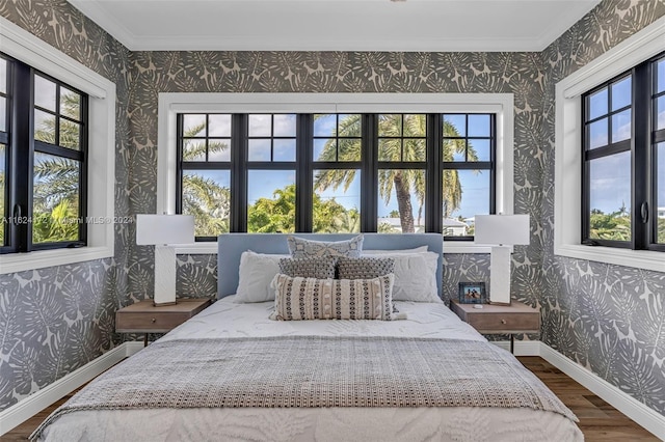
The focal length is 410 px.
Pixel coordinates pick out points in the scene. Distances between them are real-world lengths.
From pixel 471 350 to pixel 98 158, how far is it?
10.1 feet

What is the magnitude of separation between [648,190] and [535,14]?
1.53m

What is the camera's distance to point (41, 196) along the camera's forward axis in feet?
8.98

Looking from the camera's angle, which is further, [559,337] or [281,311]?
[559,337]

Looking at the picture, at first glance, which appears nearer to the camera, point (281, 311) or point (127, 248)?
point (281, 311)

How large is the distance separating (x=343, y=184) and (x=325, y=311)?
1539 mm

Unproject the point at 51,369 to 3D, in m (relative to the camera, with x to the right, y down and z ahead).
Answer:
(-1.84, 0.98, 2.65)

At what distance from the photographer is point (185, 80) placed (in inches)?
140

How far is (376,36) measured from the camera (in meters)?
3.39

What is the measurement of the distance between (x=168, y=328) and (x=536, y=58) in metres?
3.75

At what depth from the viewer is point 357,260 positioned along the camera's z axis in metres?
2.79

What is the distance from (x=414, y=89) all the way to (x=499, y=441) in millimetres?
2882

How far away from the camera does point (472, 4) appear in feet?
9.55

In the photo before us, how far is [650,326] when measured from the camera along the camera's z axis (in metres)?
2.34

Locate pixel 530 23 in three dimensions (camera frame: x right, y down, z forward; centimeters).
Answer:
(156, -156, 319)

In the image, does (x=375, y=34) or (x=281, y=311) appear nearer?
(x=281, y=311)

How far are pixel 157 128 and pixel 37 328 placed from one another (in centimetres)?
183

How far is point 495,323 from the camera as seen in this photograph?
300 cm

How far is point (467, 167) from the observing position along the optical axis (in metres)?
3.67

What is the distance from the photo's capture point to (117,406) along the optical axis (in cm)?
141

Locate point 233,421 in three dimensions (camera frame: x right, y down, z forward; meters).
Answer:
(-0.34, 0.69, 1.39)
